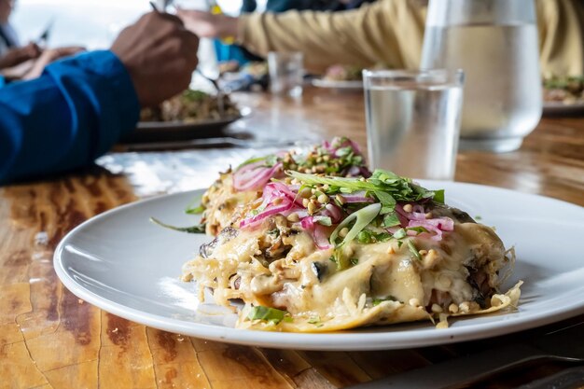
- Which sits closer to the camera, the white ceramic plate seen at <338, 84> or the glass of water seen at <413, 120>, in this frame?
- The glass of water
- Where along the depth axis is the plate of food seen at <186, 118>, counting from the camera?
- About 119.3cm
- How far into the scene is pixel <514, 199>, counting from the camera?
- About 70.3cm
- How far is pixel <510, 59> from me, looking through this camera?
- About 93.4cm
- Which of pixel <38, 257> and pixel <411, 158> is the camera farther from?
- Pixel <411, 158>
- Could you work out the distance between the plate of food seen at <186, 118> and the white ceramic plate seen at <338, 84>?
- About 58.0cm
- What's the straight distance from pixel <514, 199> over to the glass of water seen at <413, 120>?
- About 17.3cm
